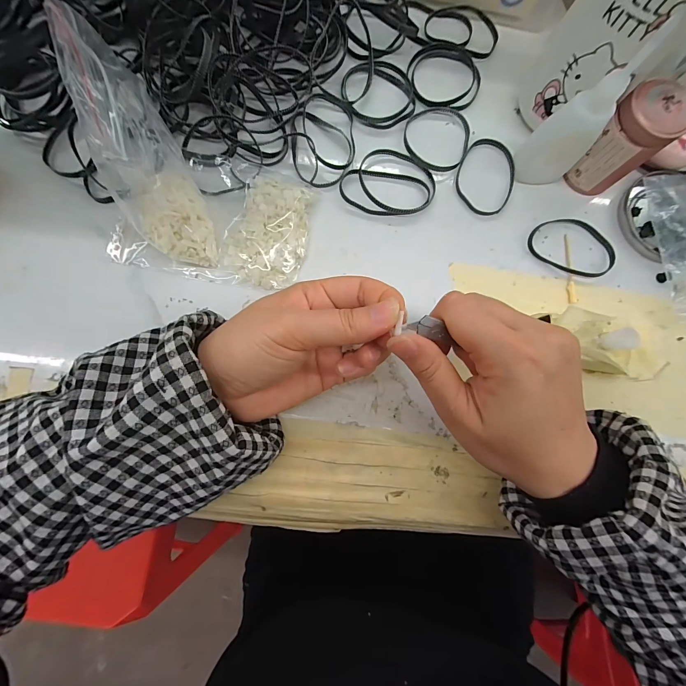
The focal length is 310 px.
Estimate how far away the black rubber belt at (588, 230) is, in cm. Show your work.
Edges: (533, 229), (613, 267)
Real span ≈ 7.3 cm
Apparent span = √((613 − 533)² + (267 − 229)²) = 89 px
Depth = focal length × real span / apparent span = 310 × 7.3 / 89 = 25.4 cm
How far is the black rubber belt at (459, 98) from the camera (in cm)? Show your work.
Edges: (406, 76), (480, 76)
Real span ≈ 6.5 cm
Apparent span = 480 − 406 = 74 px
Depth = focal length × real span / apparent span = 310 × 6.5 / 74 = 27.2 cm
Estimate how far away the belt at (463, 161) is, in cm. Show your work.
Edges: (484, 137), (484, 216)
Real span ≈ 6.6 cm
Apparent span = 216 − 137 = 79 px
Depth = focal length × real span / apparent span = 310 × 6.6 / 79 = 25.9 cm
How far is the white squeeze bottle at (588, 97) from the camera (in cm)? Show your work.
Edges: (514, 164), (685, 1)
Real span ≈ 16.5 cm
Apparent span = √((685 − 514)² + (164 − 1)²) = 236 px
Depth = focal length × real span / apparent span = 310 × 16.5 / 236 = 21.7 cm
